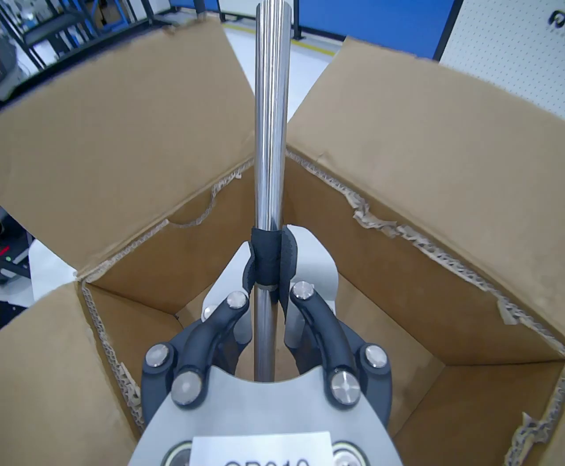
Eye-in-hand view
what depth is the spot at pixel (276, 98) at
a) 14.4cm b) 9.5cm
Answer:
b
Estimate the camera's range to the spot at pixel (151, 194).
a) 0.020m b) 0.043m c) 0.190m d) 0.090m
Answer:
c
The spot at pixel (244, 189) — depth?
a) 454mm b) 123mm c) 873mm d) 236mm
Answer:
d
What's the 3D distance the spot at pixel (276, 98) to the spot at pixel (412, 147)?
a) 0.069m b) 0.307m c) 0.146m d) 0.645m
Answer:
c
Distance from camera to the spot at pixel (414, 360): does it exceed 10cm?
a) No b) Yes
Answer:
b
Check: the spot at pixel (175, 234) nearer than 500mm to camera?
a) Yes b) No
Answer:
a
